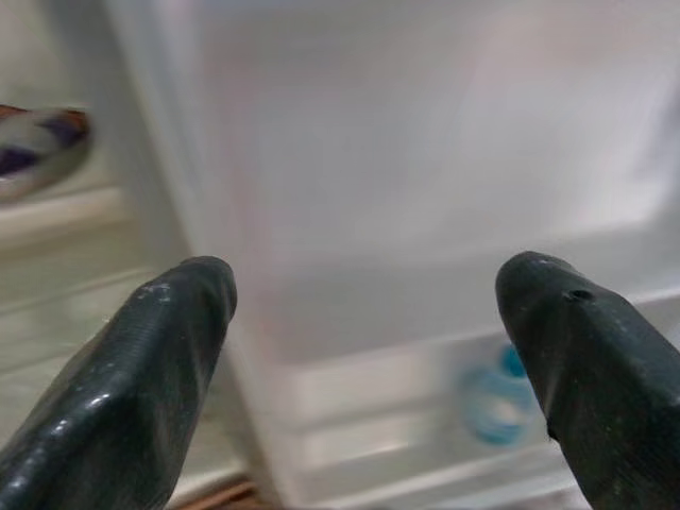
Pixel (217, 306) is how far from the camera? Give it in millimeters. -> ~88 mm
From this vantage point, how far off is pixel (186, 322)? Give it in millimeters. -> ~73 mm
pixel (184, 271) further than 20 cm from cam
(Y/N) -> N
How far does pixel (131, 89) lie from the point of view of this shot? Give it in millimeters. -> ~169 mm
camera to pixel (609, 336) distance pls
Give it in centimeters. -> ~6.4 cm
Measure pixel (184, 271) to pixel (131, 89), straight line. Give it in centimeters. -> ~12.2 cm
